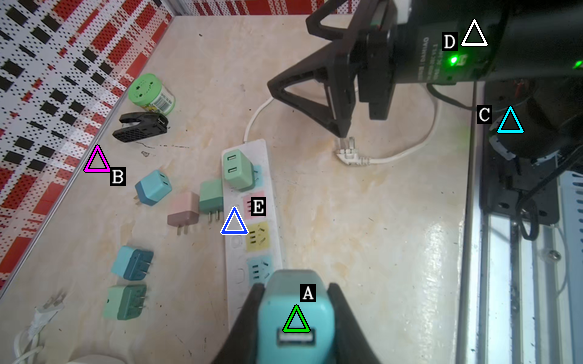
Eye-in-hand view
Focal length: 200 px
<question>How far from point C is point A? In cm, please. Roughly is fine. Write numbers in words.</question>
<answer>thirty-two centimetres</answer>
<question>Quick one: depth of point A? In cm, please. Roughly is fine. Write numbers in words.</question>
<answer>seven centimetres</answer>
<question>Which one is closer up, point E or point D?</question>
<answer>point D</answer>
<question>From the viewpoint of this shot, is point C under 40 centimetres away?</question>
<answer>yes</answer>
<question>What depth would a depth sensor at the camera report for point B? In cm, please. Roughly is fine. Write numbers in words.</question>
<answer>forty-four centimetres</answer>
